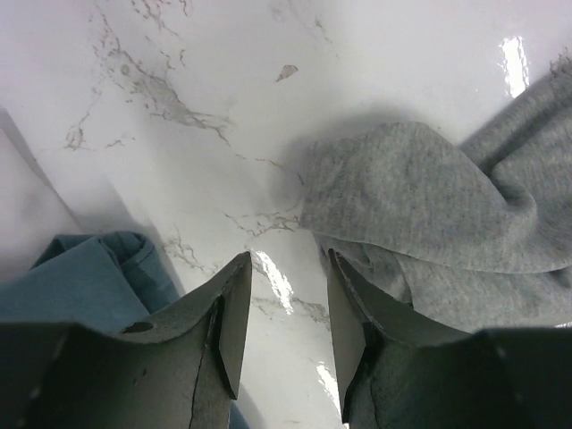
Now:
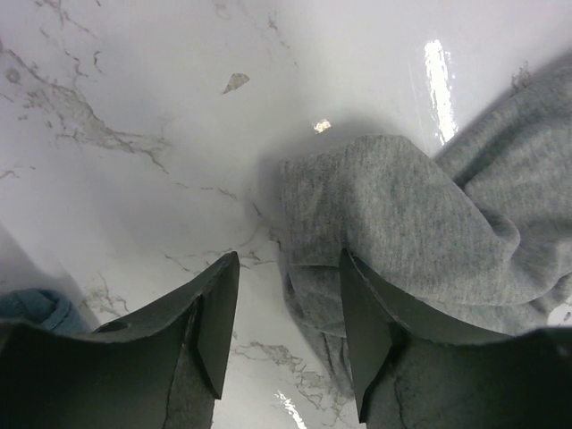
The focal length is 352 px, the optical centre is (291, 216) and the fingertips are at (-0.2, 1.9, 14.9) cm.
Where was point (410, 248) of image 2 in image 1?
[419, 218]
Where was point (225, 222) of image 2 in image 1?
[274, 189]
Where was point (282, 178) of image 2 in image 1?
[309, 154]
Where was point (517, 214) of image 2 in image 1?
[550, 194]
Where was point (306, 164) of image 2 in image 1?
[331, 144]
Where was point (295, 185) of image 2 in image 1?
[319, 160]
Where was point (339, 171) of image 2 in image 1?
[358, 153]
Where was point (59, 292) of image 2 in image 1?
[145, 236]
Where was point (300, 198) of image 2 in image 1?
[321, 172]
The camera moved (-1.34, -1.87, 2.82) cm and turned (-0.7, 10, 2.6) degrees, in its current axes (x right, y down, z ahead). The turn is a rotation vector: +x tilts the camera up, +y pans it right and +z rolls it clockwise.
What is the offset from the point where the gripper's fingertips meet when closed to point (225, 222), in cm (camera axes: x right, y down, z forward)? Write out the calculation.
Match in image 1: (274, 189)
Lens distortion: small
With the camera's turn undone = (274, 189) rotated by (0.7, -10, -2.6) degrees = (210, 186)
Shift in y = 186 - 222 = -36 px
Pixels from centre = 186 - 216 = -30 px
Depth = (focal length * move down - pixels from centre * move ahead) / shift = (352 * (-1.87) - (-30) * 2.82) / (-36) = (-658.24 - (-84.6)) / (-36) = -573.64 / (-36) = 15.9 cm
Right of the camera = (x - centre x) * depth / focal length = (225 - 291) * 15.9 / 352 = -3.0 cm
Down from the camera = (y - centre y) * depth / focal length = (222 - 216) * 15.9 / 352 = 0.3 cm
From the fingertips = (right, down, depth) - fingertips = (-3.0, 0.3, 15.9) - (-0.2, 1.9, 14.9) = (-2.8, -1.6, 1.0) cm
Between the fingers? no
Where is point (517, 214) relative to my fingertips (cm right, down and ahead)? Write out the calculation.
Match in image 1: (550, 194)
Lens distortion: small
With the camera's turn undone = (550, 194) rotated by (0.7, -10, -2.6) degrees = (464, 183)
Shift in x = 464 - 517 = -53 px
Pixels from centre = 464 - 291 = 173 px
Depth = (focal length * move right - pixels from centre * move ahead) / shift = (352 * (-1.34) - 173 * 2.82) / (-53) = (-471.68 - 487.86) / (-53) = -959.54 / (-53) = 18.1 cm
Right of the camera ~ 11.8 cm
Down from the camera ~ -0.1 cm
From the fingertips = (right, down, depth) - fingertips = (11.8, -0.1, 18.1) - (-0.2, 1.9, 14.9) = (12.0, -2.0, 3.2) cm
Between the fingers? no
